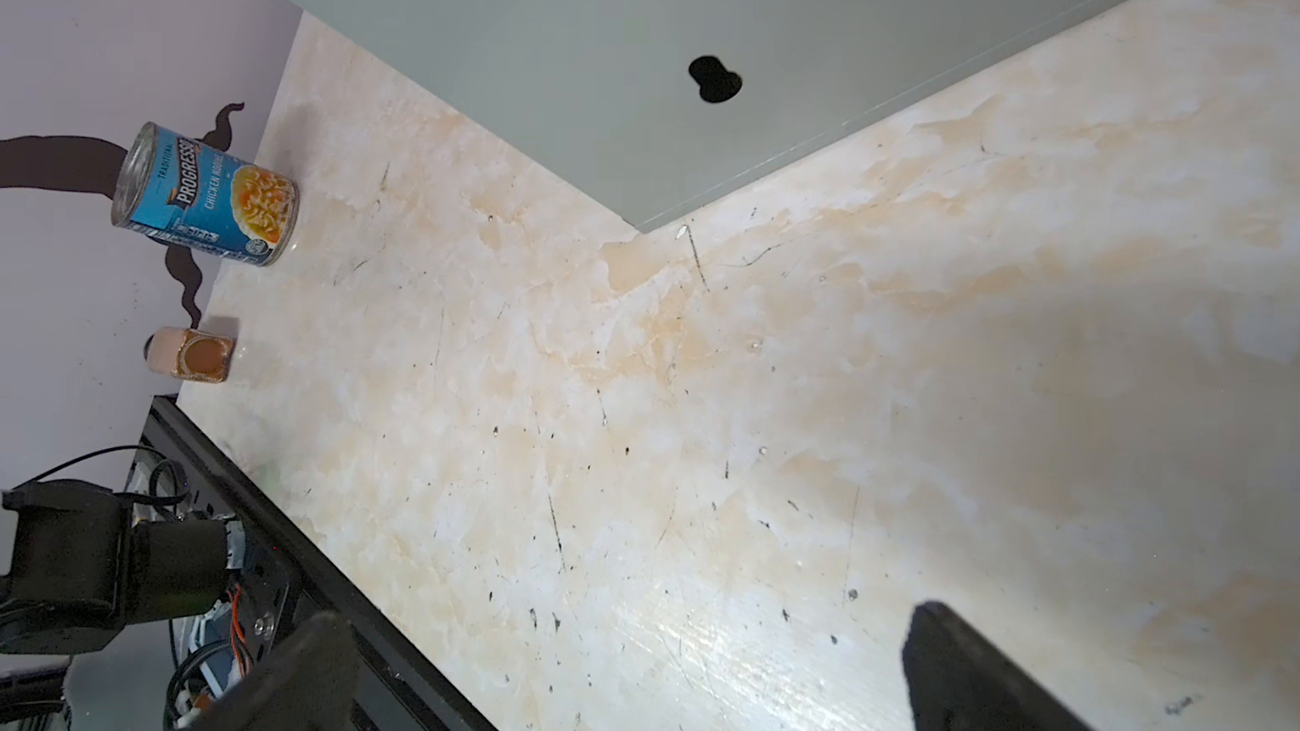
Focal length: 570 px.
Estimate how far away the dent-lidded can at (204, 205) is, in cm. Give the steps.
Real span ~ 7.9 cm
Edge pixels: (191, 246), (222, 152)
Span in pixels = sqrt((222 - 191)**2 + (246 - 152)**2) = 99 px
Distance from the camera = focal length * real span / span in pixels = 570 * 7.9 / 99 = 45.5 cm
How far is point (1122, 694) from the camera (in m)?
0.152
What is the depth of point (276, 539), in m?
0.416
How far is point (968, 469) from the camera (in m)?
0.183
